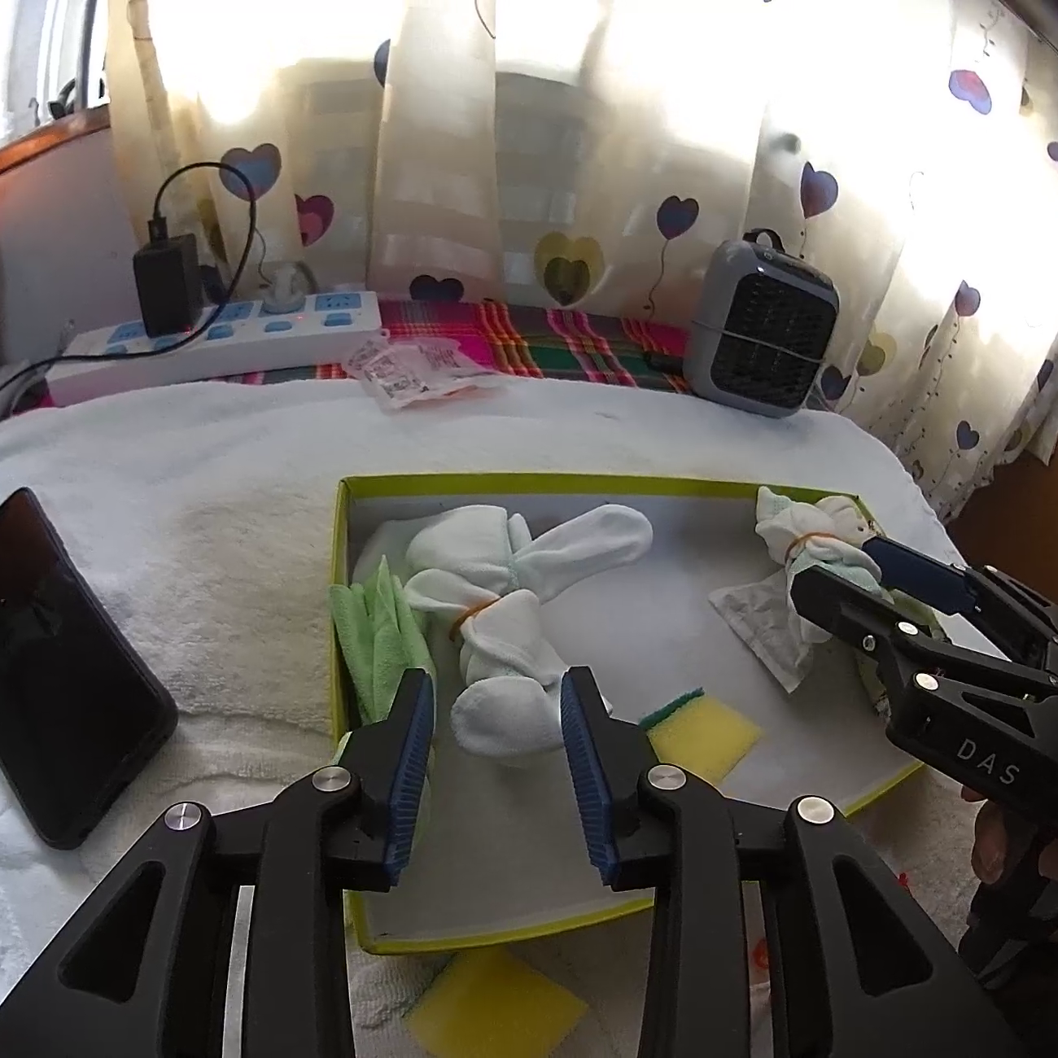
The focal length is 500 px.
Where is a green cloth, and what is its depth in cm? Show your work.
Position in the image: (378, 631)
Endpoints: (342, 650), (424, 625)
Apparent size = √((424 - 342)² + (650 - 625)²) = 86 px
Actual size ≈ 2.4 cm
Distance = focal length × actual size / apparent size = 500 × 2.4 / 86 = 14.0 cm
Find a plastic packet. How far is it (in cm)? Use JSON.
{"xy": [413, 371], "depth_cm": 27.9}
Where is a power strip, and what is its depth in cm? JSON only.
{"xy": [219, 338], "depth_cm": 27.4}
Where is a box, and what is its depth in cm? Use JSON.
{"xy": [644, 597], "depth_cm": 20.2}
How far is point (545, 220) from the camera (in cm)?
35.5
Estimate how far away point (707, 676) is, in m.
0.182
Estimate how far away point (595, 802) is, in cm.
7.7
